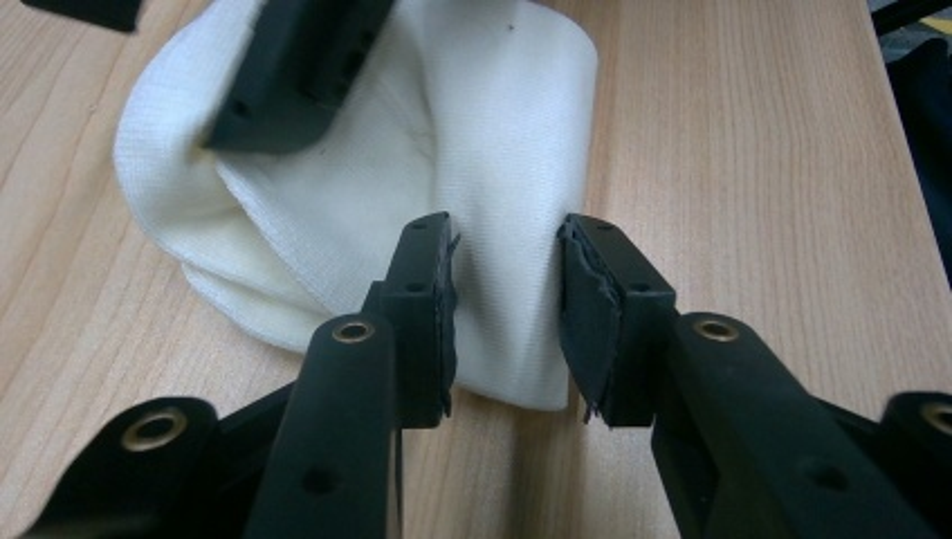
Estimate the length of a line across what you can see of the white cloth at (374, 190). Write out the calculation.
Real size ≈ 8.2 cm
Edge pixels: (118, 167), (579, 209)
Size in pixels = √((579 - 118)² + (209 - 167)²) = 463 px
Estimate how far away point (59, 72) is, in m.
0.151
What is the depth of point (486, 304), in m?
0.091
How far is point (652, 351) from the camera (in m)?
0.069
